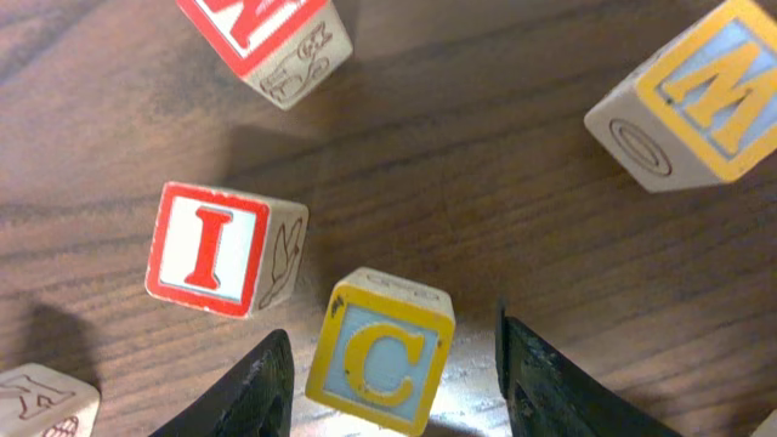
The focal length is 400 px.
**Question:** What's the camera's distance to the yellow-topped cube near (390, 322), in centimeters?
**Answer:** 9 cm

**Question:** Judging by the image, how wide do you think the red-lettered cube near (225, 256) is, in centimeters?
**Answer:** 4 cm

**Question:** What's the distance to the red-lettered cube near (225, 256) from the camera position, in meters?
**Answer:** 0.10 m

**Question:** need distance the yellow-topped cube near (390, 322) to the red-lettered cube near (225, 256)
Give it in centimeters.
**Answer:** 4 cm

